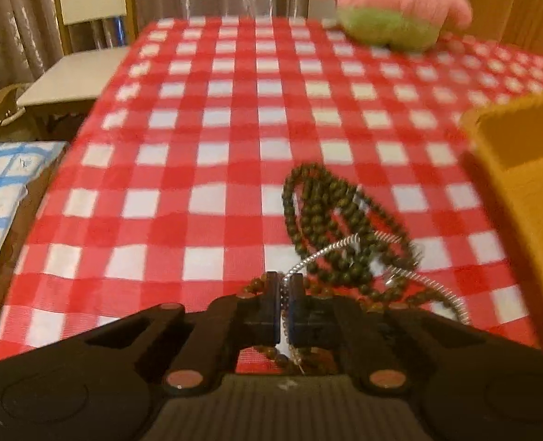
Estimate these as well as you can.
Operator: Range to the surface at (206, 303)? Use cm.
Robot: around 20.8 cm
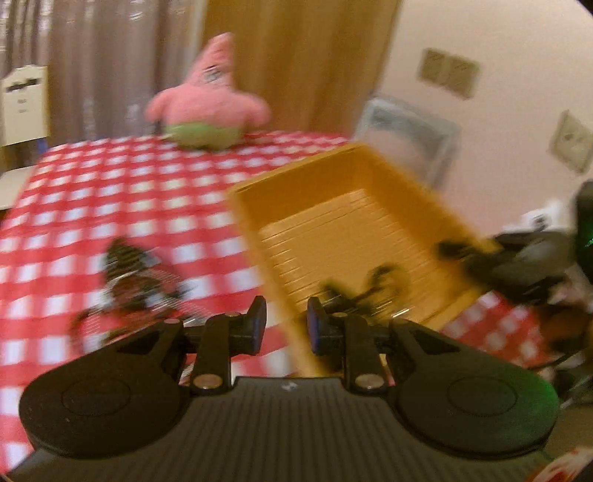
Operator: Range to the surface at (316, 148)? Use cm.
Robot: around 63.9 cm
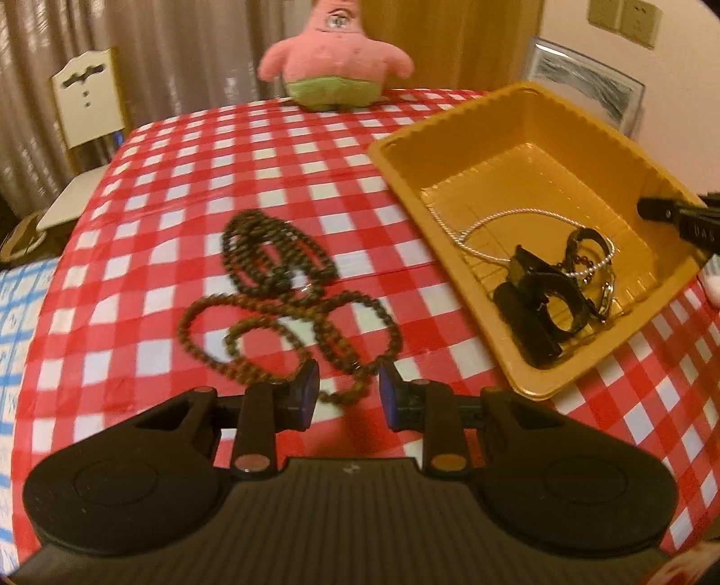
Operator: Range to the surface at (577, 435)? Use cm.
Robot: around 6.0 cm
